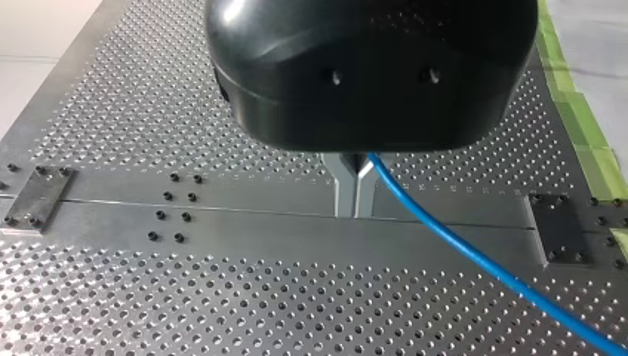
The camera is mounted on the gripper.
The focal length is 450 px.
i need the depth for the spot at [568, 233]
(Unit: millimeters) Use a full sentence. The spot at [568, 233] is at a depth of 528 mm.
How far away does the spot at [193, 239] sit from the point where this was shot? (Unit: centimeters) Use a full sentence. The camera is separated from the spot at [193, 239] by 52.0 cm.
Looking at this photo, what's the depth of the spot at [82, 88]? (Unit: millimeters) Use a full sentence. The spot at [82, 88] appears at a camera distance of 690 mm.
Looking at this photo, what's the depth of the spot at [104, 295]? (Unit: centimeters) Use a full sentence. The camera sees the spot at [104, 295] at a depth of 47.5 cm.
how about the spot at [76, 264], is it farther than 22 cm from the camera yep
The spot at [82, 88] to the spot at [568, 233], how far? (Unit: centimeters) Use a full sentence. The distance of the spot at [82, 88] from the spot at [568, 233] is about 70.3 cm.
